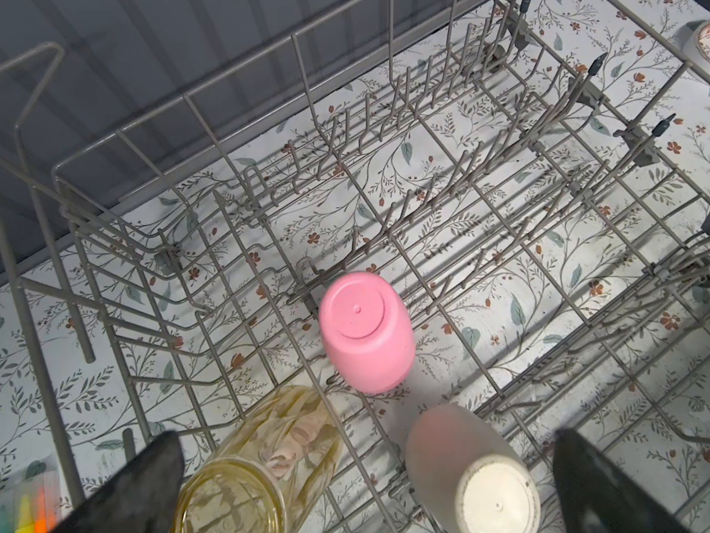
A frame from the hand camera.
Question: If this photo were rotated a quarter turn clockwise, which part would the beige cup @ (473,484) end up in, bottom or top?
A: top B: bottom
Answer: B

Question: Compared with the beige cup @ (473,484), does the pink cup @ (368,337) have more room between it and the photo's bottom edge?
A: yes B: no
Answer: A

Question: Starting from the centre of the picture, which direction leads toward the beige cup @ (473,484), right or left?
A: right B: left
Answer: A

